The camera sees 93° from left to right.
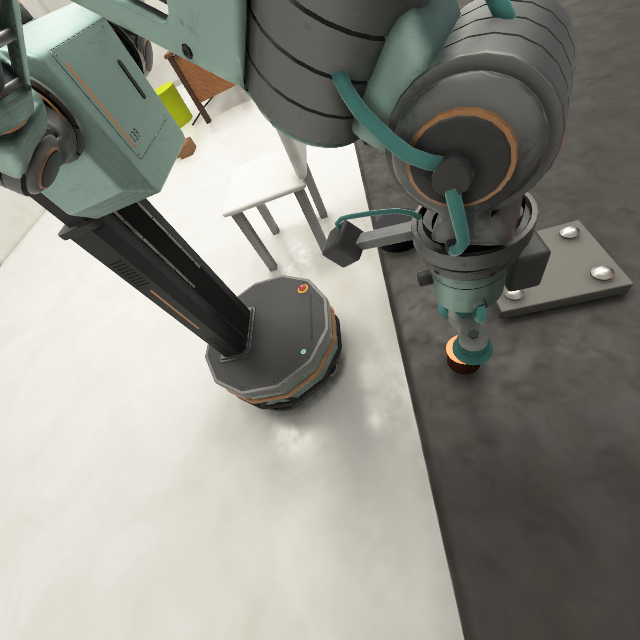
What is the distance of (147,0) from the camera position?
5.016 m

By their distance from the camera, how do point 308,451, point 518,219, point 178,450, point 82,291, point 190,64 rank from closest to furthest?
point 518,219 → point 308,451 → point 178,450 → point 82,291 → point 190,64

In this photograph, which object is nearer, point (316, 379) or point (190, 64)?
point (316, 379)

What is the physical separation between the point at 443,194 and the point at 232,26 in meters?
0.112

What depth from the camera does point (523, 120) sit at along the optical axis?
0.108 m

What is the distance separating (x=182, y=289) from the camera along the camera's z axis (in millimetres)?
909

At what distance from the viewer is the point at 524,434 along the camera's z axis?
0.320 metres

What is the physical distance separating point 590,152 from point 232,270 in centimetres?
178.7

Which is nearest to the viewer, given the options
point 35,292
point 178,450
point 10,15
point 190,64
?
point 10,15

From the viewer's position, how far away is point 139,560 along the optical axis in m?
1.153

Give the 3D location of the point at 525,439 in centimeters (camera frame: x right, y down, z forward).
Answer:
(21.6, 12.6, 31.8)

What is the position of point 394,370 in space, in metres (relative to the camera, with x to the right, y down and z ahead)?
(0.299, 0.203, 1.214)

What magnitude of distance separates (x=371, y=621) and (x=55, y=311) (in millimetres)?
3022

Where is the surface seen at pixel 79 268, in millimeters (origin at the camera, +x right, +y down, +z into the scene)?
(-2246, -481, 2825)

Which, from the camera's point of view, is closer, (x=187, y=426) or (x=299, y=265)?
(x=187, y=426)

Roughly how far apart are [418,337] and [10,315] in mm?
3809

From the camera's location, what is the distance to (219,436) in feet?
4.354

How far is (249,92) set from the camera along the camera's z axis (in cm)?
15.0

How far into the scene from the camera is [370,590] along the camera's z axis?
876mm

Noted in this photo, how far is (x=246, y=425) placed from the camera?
1311 millimetres

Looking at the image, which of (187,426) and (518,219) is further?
(187,426)

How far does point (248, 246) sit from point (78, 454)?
1.497 metres

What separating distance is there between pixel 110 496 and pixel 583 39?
86.34 inches
